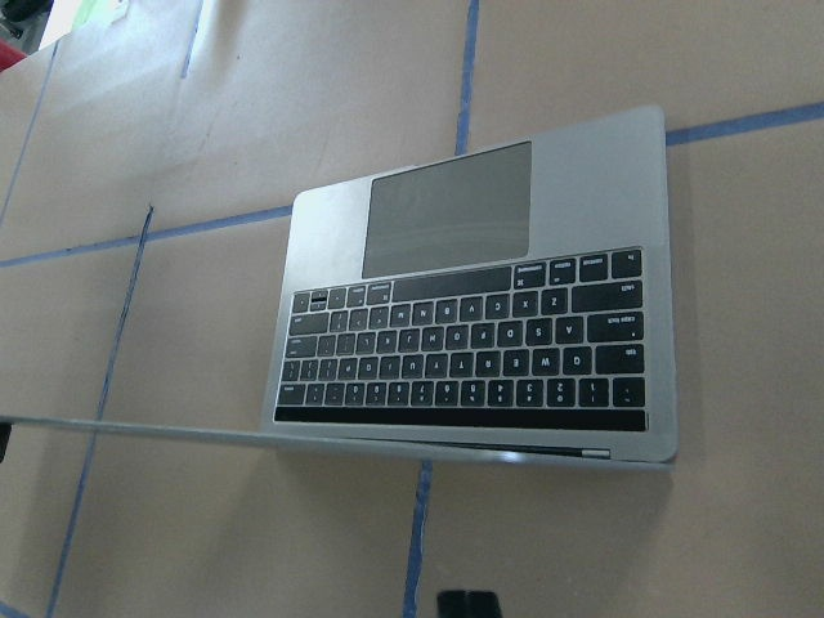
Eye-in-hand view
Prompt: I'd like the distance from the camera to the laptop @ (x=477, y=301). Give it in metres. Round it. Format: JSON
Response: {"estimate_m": 0.39}

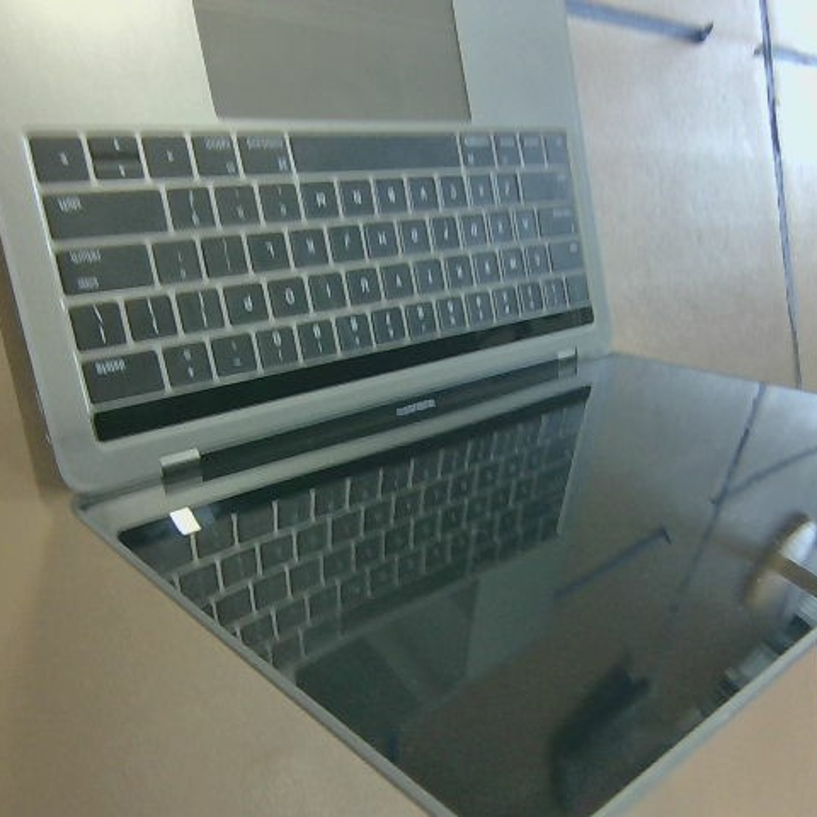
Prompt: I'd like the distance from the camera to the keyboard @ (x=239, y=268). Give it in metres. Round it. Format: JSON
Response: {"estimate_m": 0.32}

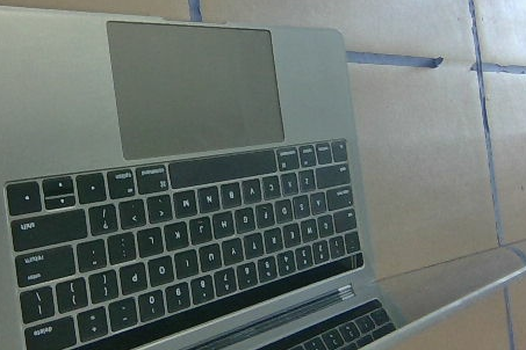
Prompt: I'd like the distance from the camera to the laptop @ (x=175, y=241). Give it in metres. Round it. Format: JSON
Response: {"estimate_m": 0.34}

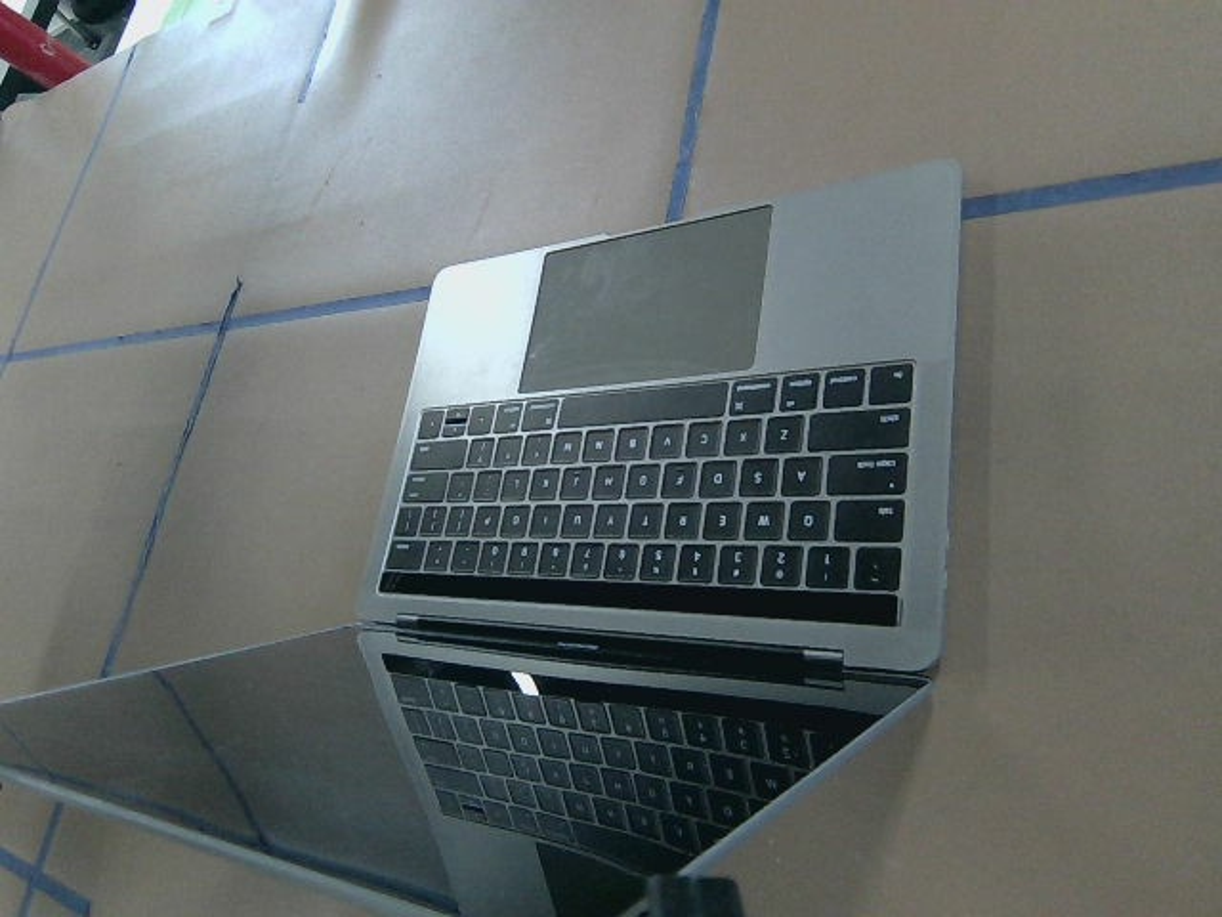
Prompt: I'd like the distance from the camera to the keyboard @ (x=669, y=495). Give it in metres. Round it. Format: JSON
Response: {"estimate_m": 0.39}

